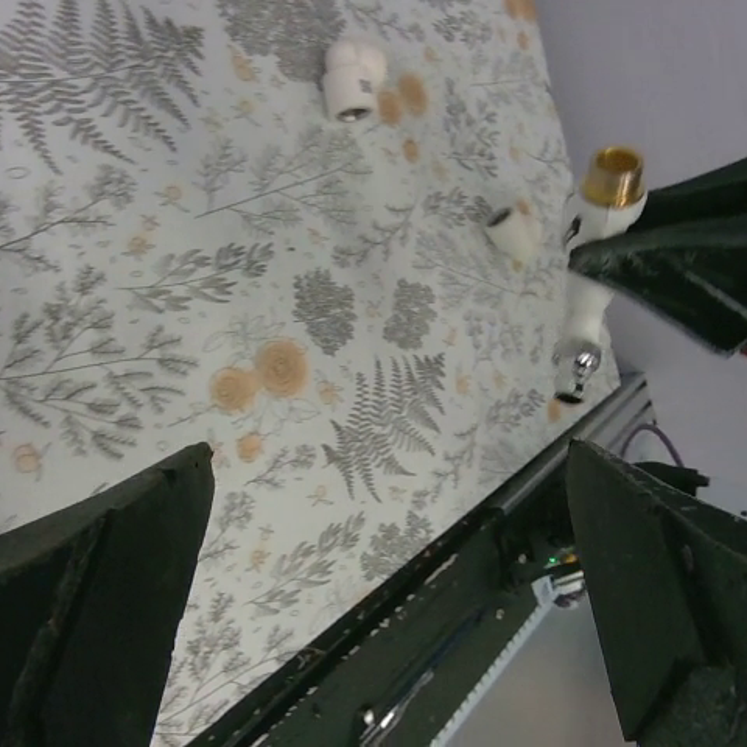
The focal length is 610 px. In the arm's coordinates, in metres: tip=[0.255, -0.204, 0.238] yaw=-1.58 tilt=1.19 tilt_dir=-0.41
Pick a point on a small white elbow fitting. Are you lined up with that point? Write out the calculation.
Small white elbow fitting: pixel (357, 63)
Where the gripper would land, going straight down: (73, 465)
Offset right in the image ≈ 0.156 m
Offset up in the image ≈ 0.287 m
Image right, in the arm's axes = (cos(yaw), sin(yaw)) = (cos(-1.58), sin(-1.58)) = (-0.009, -1.000)
Image up, in the arm's axes = (-sin(yaw), cos(yaw)) = (1.000, -0.009)
Move = offset right * image right + offset up * image up = 0.156 * (-0.009, -1.000) + 0.287 * (1.000, -0.009) = (0.286, -0.159) m
Target = tip + move = (0.255, -0.204) + (0.286, -0.159) = (0.541, -0.363) m
Distance to move = sqrt(0.286^2 + (-0.159)^2) = 0.327 m
Lined up (within 0.02 m)? 0.327 >= 0.02, so no
